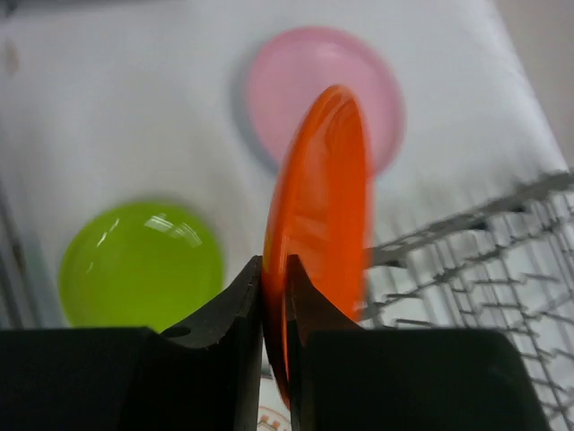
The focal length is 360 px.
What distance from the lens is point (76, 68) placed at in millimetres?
388

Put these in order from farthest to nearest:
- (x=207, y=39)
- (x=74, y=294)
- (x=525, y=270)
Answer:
(x=525, y=270) > (x=207, y=39) > (x=74, y=294)

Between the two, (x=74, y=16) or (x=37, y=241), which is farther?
(x=74, y=16)

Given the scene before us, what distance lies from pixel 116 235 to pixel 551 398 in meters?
0.57

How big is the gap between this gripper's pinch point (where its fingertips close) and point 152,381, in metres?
0.12

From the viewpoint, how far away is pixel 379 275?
1.427ft

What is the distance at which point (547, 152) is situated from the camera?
530 mm

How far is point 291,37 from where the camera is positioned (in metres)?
0.45

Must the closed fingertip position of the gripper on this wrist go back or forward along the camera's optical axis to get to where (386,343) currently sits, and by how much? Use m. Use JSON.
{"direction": "back", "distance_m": 0.116}

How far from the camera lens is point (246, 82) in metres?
0.41

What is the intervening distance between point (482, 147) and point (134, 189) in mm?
483

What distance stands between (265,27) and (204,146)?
0.19 meters

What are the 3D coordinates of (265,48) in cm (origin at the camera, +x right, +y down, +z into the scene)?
(-2.7, -20.3, 42.4)

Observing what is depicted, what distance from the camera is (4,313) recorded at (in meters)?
0.32

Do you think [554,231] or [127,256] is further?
[554,231]

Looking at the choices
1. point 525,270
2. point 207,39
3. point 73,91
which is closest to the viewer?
point 73,91

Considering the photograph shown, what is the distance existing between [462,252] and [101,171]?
453 mm

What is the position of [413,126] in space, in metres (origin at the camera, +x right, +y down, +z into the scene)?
(0.177, -0.130, 0.500)

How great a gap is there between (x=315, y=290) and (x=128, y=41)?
43.1cm

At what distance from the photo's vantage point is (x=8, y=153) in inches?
13.83

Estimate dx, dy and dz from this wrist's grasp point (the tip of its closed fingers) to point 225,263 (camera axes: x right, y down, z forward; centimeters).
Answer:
(-6.4, 3.0, 23.8)

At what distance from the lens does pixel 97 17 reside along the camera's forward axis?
16.06 inches

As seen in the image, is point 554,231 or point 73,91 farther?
point 554,231

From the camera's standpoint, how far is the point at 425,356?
32 millimetres

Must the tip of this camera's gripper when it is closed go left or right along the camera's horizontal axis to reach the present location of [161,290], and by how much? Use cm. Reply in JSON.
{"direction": "left", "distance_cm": 12.4}

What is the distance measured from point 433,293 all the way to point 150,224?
348mm

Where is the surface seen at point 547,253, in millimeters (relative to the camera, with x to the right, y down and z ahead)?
(376, 52, 509)
